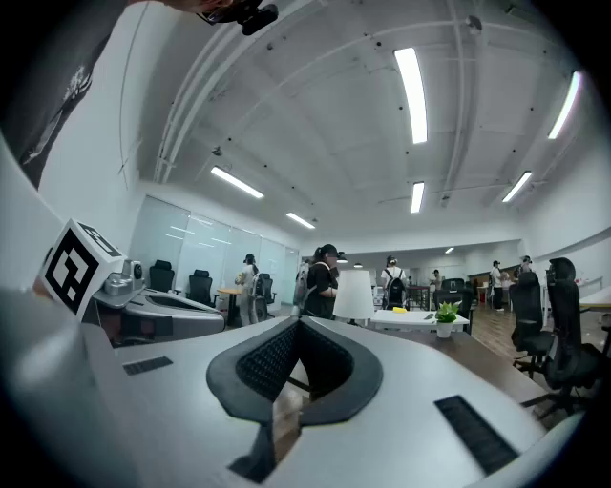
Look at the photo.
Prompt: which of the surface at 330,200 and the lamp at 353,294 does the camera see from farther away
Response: surface at 330,200

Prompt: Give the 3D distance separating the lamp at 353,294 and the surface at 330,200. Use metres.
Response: 4.27

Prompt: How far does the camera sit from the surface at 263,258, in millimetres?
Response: 4266

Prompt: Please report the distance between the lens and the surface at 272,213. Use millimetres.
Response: 4690

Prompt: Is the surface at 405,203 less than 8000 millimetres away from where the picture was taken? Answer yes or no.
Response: Yes.

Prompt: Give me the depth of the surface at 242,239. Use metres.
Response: 3.79

